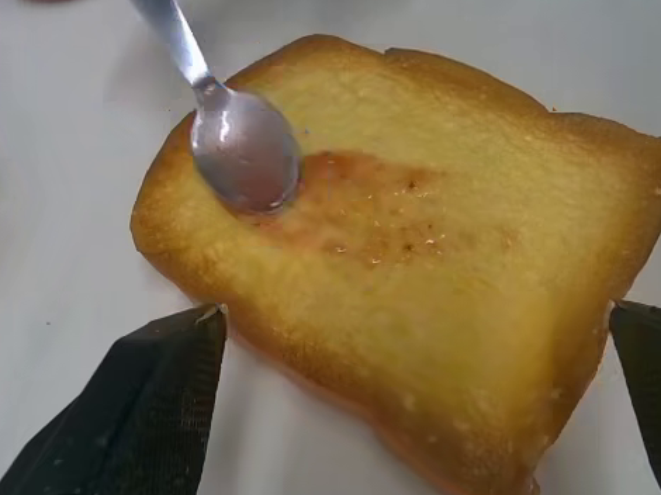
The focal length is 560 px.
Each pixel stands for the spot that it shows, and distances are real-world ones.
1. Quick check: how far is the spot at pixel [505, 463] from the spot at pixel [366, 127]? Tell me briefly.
About 10.0cm.
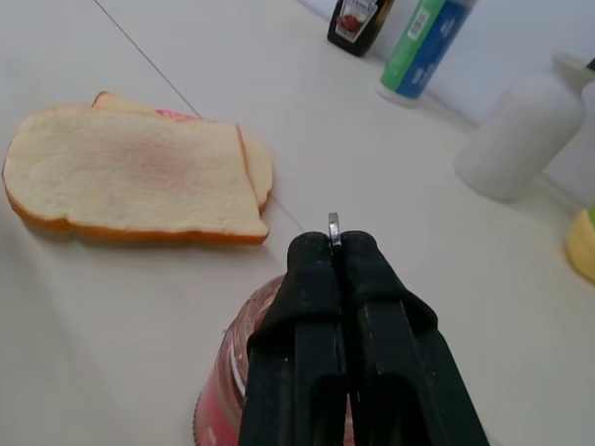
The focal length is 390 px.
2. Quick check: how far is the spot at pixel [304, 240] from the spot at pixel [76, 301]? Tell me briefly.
About 14.2cm.
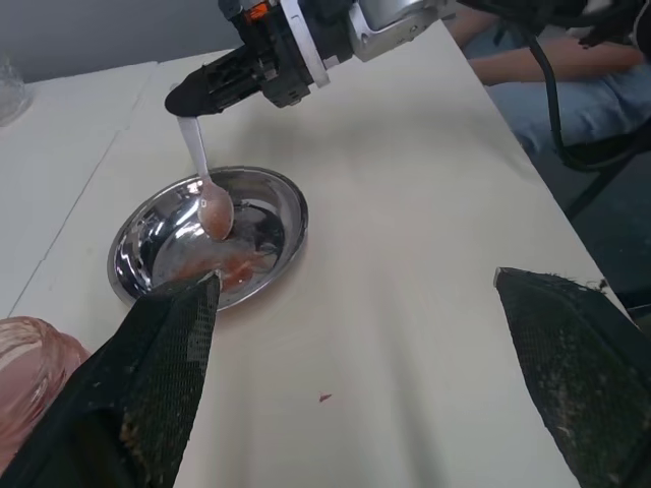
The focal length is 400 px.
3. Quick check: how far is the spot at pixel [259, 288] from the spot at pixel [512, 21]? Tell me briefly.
About 22.5cm.
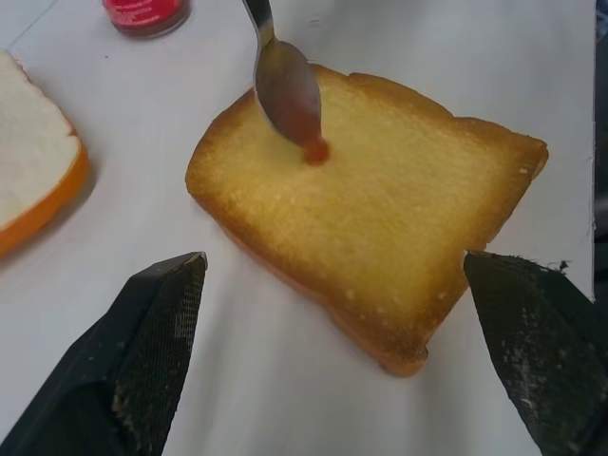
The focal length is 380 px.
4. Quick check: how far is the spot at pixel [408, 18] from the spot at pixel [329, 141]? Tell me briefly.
About 12.4cm.
